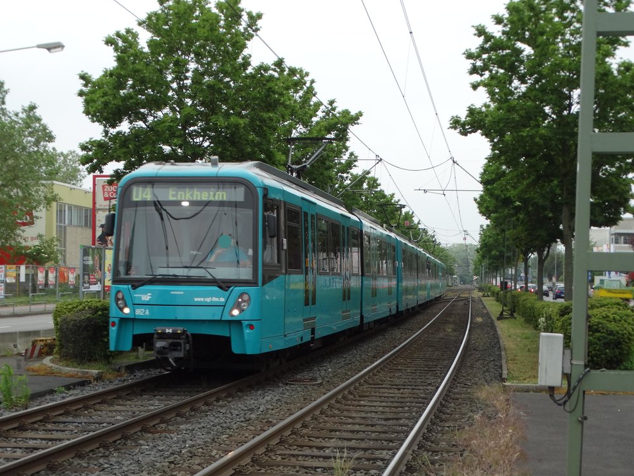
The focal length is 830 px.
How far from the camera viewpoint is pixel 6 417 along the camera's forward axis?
30.0ft

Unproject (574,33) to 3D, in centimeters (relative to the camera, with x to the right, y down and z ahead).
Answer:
(611, -484, 1973)

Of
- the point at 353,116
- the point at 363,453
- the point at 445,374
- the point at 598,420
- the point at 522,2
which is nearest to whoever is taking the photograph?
the point at 363,453

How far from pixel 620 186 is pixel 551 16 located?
4378 millimetres

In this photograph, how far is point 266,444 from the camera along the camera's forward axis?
8312 mm

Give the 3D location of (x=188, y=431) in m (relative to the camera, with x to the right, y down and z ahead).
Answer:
(-1.41, 2.13, 9.11)

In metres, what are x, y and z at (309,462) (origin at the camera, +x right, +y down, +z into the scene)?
(-0.07, 2.07, 7.64)

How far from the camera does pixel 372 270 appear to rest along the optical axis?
23381 millimetres

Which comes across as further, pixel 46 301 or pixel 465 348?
pixel 46 301

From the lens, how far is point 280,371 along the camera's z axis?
49.1ft

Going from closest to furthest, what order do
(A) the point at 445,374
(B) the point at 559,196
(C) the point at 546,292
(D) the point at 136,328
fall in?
(D) the point at 136,328 → (A) the point at 445,374 → (B) the point at 559,196 → (C) the point at 546,292

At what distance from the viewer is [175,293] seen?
465 inches

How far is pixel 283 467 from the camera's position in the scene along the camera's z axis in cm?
754

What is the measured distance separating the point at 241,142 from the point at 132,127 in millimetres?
2833

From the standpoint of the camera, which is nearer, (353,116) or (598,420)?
(598,420)

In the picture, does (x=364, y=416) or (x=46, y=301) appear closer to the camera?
(x=364, y=416)

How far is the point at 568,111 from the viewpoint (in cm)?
1981

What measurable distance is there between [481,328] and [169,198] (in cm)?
1993

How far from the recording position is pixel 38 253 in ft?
193

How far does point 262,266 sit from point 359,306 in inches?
375

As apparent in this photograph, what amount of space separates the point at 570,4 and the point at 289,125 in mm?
18391

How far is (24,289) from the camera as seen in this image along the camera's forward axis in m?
41.2

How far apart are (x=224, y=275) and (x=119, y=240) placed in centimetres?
174
